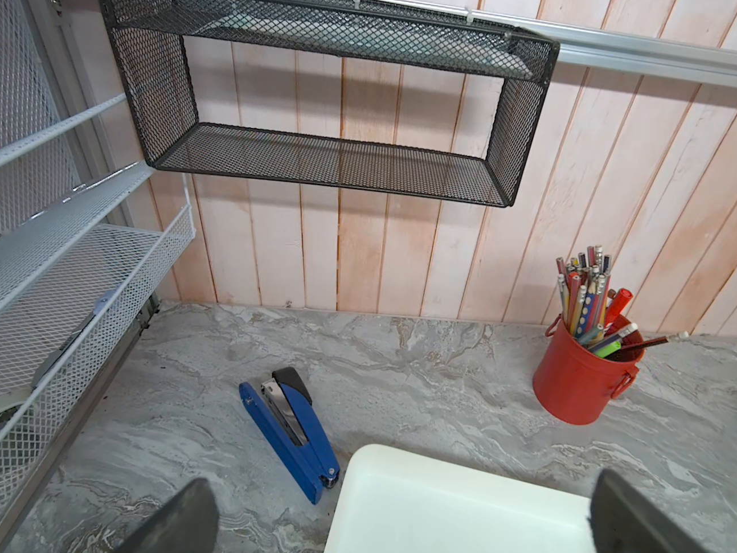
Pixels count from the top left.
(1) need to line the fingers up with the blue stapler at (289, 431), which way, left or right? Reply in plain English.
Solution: Confirmed: left.
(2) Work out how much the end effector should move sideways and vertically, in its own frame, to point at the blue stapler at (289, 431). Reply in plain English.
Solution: It's 12.3 cm left and 24.2 cm down in the gripper's frame.
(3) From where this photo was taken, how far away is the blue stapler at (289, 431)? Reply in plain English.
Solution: It's roughly 41.2 cm from the lens.
